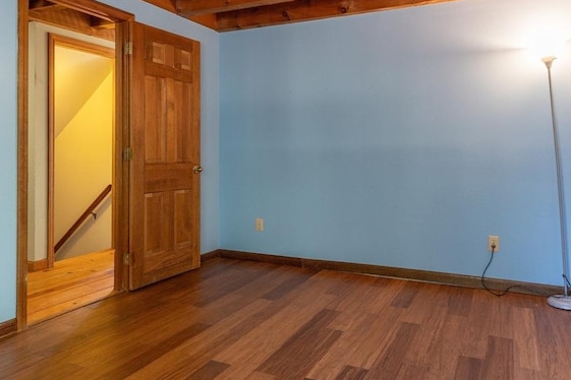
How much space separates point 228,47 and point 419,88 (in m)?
1.88

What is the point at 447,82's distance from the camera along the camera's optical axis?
3404 millimetres

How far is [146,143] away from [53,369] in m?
1.77

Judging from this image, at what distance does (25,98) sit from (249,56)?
6.99 ft

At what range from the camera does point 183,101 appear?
3742 mm

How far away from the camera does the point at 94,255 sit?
15.0 ft

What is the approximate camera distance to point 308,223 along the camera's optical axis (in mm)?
3985

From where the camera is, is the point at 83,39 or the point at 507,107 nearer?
the point at 507,107

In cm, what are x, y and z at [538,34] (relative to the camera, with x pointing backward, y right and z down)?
(-313, 179, -110)

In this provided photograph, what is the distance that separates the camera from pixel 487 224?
331cm

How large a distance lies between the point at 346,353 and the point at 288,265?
182 cm

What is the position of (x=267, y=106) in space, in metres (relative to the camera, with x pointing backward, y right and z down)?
(-4.13, -0.17, -0.77)

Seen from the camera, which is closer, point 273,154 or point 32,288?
point 32,288

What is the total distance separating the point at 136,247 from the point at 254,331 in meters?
1.31

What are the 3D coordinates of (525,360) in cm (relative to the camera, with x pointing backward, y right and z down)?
(-214, 117, 83)

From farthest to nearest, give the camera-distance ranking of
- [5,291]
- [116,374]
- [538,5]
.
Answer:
[538,5]
[5,291]
[116,374]

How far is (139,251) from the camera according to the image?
337cm

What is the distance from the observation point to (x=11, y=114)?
2493 millimetres

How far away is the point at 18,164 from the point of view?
8.29 ft

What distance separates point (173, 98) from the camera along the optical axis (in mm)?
3635

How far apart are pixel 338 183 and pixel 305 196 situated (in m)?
0.34

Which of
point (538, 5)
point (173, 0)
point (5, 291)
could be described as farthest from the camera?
point (173, 0)

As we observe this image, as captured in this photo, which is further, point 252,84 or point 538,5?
point 252,84
